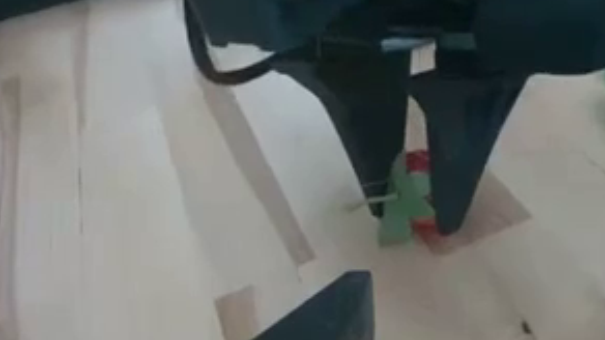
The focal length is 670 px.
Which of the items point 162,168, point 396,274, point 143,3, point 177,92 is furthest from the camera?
point 143,3

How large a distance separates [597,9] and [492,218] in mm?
120

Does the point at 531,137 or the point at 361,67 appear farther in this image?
the point at 531,137

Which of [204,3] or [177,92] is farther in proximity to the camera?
[177,92]

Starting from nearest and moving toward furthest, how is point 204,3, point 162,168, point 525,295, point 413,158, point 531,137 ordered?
point 204,3 < point 525,295 < point 413,158 < point 531,137 < point 162,168

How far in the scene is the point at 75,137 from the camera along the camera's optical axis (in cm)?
41.0

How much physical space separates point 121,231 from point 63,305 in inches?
1.74

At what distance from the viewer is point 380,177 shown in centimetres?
28.9

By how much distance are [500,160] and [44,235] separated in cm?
21.8

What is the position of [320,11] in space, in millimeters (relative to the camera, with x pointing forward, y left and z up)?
(204, -6, 47)

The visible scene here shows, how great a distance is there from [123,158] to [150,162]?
18 millimetres

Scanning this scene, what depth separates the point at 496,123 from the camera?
254mm

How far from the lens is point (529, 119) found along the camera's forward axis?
0.330m

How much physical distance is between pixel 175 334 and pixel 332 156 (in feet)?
0.382

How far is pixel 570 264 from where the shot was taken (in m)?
0.251

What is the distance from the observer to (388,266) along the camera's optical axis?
27.4cm

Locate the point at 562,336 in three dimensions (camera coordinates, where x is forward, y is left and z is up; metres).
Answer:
(0.226, -0.092, -0.059)

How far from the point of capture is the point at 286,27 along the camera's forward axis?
0.201 m

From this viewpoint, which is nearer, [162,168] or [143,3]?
[162,168]

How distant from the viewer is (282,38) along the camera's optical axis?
203 millimetres

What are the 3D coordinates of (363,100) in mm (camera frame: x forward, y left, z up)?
(284, -26, 29)

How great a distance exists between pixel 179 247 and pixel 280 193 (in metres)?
0.051

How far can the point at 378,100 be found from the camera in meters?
0.287
